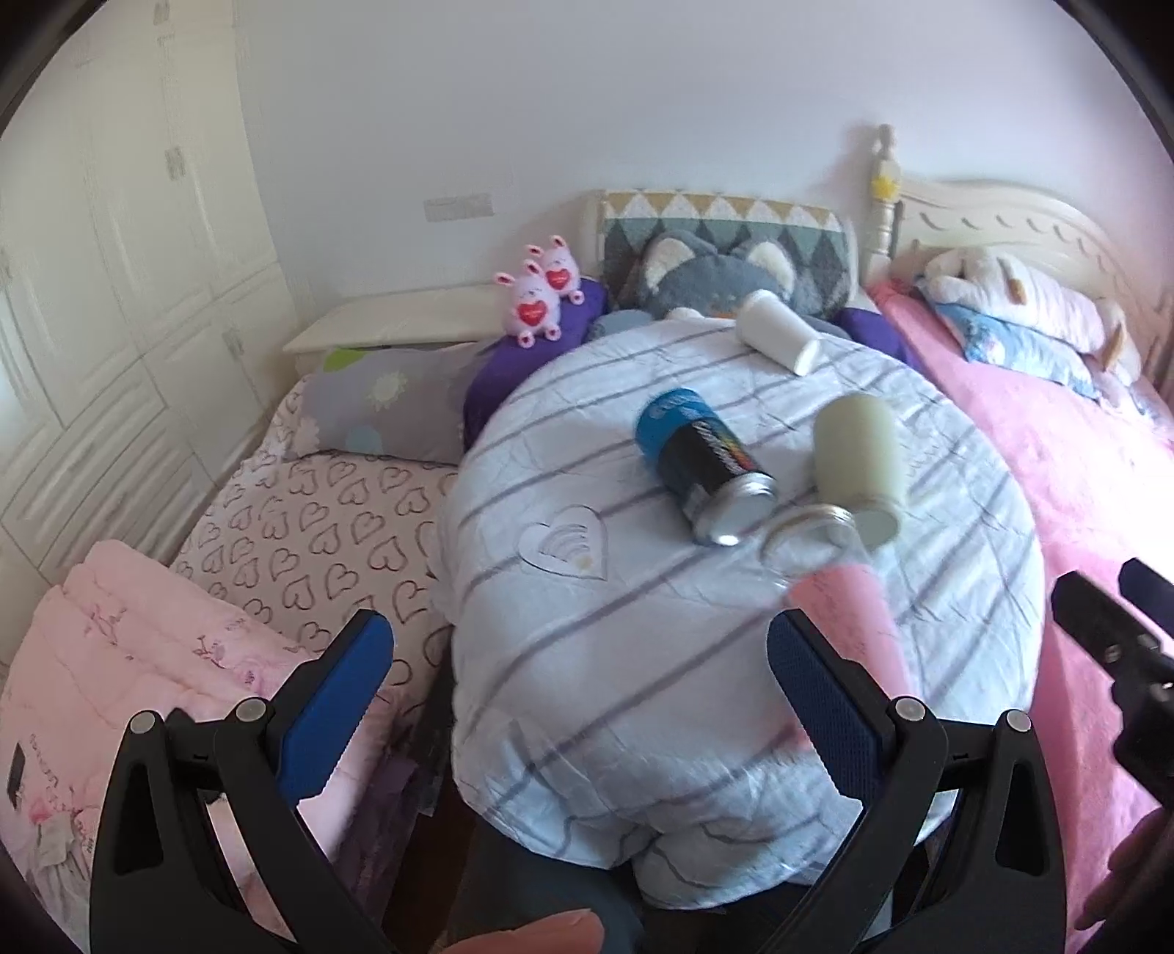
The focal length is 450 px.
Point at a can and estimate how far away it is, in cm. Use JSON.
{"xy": [719, 485], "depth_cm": 26.6}
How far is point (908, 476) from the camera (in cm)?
32.7
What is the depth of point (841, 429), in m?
0.293
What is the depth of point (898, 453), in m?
0.275
